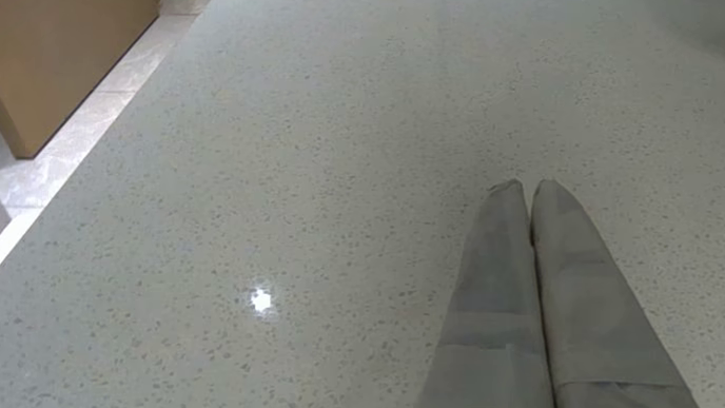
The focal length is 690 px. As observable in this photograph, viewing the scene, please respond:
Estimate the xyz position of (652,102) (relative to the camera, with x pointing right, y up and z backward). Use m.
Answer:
(0.230, 0.081, -0.522)

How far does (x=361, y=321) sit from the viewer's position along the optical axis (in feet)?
1.288

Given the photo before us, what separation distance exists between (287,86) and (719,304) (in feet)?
1.259

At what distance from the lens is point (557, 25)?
0.629m

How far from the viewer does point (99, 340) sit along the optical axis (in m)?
0.408

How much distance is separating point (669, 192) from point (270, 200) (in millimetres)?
272

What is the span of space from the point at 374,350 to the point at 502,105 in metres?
0.252

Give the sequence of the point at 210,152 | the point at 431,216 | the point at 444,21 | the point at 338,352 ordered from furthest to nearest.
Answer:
the point at 444,21
the point at 210,152
the point at 431,216
the point at 338,352

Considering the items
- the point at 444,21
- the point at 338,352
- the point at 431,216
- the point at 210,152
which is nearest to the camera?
the point at 338,352

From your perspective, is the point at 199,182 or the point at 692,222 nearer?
the point at 692,222

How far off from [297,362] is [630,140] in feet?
0.951

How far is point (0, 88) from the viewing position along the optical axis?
1746 mm

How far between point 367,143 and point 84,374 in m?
0.244

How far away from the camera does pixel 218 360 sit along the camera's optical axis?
0.385 metres

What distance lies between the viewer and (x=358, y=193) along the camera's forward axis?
0.479m

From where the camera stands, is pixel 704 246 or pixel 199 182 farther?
pixel 199 182

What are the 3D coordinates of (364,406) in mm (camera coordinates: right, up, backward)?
(1, -103, -349)

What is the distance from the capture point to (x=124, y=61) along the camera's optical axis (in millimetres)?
2266

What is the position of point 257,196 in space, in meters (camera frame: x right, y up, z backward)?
(-0.070, 0.004, -0.490)

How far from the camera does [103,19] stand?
218.3 cm

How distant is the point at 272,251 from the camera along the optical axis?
445 mm

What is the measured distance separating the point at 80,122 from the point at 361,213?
171.3cm

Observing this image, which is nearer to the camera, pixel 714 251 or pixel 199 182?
pixel 714 251
